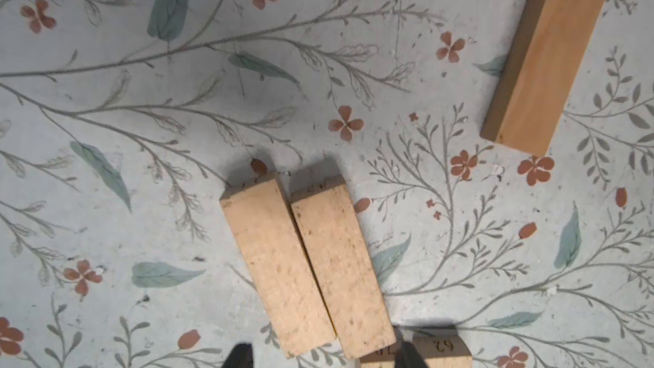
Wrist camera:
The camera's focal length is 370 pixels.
From the camera's view, which side of the slanted tan block near (x=565, y=3) should I push, left or right, to slide it toward the plain tan block near (x=260, y=220)? Answer: Right.
With scissors working up from the picture's bottom, which of the plain tan block near (x=260, y=220) or the slanted tan block near (x=565, y=3) do they reach first? Answer: The plain tan block.
A caption banner slides in from one edge of the photo. From which edge, top or bottom, must it come to cover the plain tan block near (x=260, y=220) before the slanted tan block near (x=565, y=3)? Answer: Bottom.
If the plain tan block near (x=260, y=220) were shoved straight toward the slanted tan block near (x=565, y=3), which way would it slide in the camera's view, left or right? Answer: Right.
